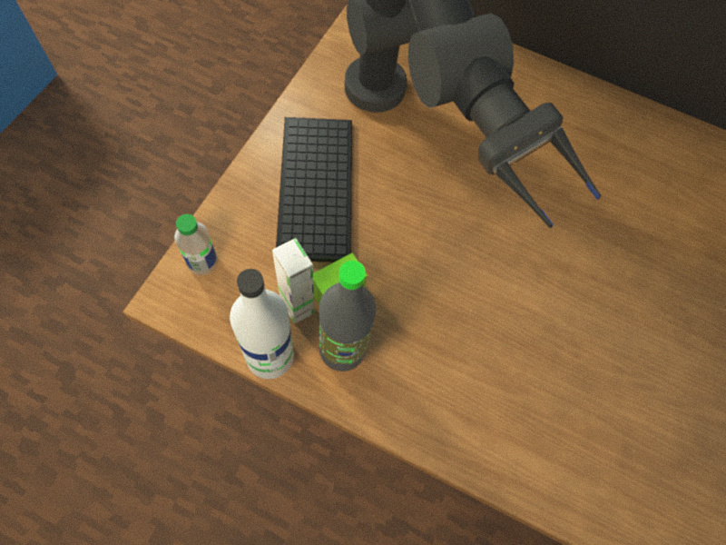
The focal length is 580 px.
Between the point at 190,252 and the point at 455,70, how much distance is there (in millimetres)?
481

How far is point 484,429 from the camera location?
0.910 m

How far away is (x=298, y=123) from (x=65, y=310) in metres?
0.934

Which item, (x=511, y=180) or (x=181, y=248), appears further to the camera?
(x=181, y=248)

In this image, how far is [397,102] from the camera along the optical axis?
3.756 ft

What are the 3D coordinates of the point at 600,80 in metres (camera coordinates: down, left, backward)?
(-0.405, -0.501, -1.230)

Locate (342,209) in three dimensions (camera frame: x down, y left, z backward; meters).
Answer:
(-0.112, 0.036, -1.036)

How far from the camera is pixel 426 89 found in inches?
29.50

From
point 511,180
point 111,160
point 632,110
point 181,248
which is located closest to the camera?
point 511,180

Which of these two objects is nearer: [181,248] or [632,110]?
[181,248]

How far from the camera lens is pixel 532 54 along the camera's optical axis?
4.088ft

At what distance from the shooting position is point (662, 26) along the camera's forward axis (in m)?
1.078

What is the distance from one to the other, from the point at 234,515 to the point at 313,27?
1628 mm

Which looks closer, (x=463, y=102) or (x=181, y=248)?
(x=463, y=102)

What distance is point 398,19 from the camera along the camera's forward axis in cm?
98.2

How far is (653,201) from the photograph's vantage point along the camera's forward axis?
1.111 m

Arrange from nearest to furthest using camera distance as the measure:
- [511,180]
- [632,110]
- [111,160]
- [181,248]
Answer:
[511,180], [181,248], [632,110], [111,160]

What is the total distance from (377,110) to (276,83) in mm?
957

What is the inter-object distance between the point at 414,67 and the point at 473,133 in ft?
1.354

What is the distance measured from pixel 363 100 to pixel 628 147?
0.536 metres

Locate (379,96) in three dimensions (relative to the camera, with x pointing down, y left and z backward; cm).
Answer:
(-33.9, -3.2, -112.5)

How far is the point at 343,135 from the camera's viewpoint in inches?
43.42

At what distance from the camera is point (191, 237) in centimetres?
88.4
